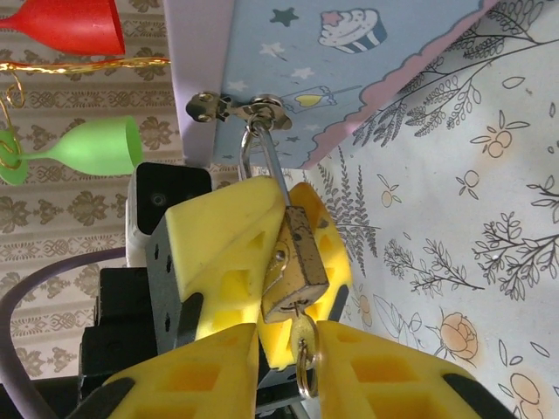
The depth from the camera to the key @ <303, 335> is 9.5 cm.
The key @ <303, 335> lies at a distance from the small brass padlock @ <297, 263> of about 2.1 cm.
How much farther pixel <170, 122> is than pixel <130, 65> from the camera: 27.6 cm.
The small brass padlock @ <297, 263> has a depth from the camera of 9.1 cm.
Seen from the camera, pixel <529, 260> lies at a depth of 9.4 cm.
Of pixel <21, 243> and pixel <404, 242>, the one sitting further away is pixel <21, 243>.
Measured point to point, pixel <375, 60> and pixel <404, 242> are 8.1 cm apart.
